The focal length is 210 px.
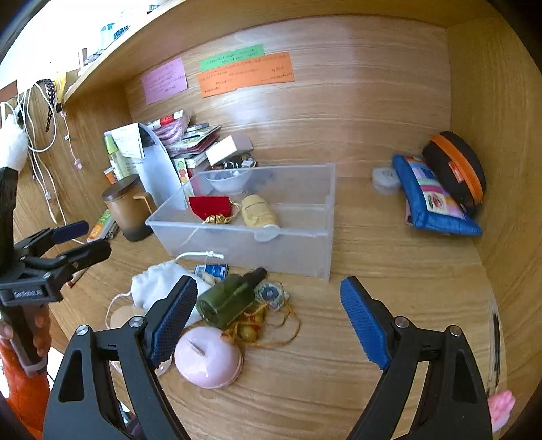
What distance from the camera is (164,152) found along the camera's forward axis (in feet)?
1.161

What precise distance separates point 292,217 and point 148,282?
9.32 inches

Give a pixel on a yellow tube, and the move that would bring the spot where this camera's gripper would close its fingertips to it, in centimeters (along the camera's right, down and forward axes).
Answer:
(258,211), offset (-1.4, -5.8, 18.8)

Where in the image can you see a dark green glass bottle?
(230, 298)

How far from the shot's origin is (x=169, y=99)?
40.6 cm

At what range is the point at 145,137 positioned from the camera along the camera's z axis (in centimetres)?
33.4

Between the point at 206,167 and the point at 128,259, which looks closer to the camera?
the point at 128,259

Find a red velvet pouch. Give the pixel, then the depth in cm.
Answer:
[210, 206], 36.0 cm

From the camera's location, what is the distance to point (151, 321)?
68mm

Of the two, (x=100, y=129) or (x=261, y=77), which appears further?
(x=100, y=129)

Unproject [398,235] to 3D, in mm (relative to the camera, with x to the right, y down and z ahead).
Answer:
(193, 15, 265)

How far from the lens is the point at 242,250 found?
0.808 feet

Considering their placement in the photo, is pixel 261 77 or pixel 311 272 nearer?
pixel 311 272

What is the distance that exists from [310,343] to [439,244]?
235mm

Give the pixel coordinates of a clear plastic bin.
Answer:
(271, 250)

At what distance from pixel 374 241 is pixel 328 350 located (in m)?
0.166

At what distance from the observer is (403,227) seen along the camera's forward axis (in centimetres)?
27.6

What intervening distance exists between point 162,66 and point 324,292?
569 millimetres

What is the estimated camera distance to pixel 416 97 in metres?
0.260

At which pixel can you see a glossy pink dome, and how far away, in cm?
(208, 362), 14.1 cm

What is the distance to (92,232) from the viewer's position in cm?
37.1

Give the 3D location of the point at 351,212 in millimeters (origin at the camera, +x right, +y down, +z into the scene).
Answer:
(138, -22, 328)
